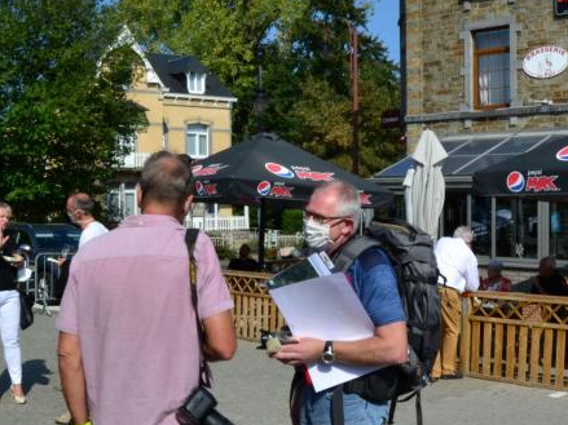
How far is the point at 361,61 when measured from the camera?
186 ft

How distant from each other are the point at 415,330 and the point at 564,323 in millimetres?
5706

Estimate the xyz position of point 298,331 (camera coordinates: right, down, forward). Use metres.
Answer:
(0.06, 0.49, 3.71)

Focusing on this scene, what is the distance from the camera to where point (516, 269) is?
19008 millimetres

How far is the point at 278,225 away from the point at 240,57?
1122 centimetres

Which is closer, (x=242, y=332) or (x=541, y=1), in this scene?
(x=242, y=332)

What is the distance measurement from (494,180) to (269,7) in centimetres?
4248

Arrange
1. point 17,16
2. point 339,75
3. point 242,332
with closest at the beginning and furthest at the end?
point 242,332 < point 17,16 < point 339,75

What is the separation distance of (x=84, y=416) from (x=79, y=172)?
2585 centimetres

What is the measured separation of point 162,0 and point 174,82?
22.3ft

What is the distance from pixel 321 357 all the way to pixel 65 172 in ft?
84.1

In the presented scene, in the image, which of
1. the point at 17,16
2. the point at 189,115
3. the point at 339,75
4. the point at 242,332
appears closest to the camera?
the point at 242,332

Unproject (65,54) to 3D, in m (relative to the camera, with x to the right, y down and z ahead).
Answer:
(-6.55, -4.73, 27.26)

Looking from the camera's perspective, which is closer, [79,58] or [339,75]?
[79,58]

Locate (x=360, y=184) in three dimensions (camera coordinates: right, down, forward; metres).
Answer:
(1.17, -0.44, 13.89)

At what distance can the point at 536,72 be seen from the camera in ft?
63.1

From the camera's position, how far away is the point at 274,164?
12.5 metres

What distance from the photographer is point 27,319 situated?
26.8ft

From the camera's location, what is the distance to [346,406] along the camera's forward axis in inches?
142

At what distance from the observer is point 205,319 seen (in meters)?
3.13

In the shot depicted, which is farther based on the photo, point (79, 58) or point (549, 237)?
point (79, 58)

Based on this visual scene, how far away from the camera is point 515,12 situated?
64.1 ft

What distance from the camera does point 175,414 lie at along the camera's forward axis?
10.1 ft
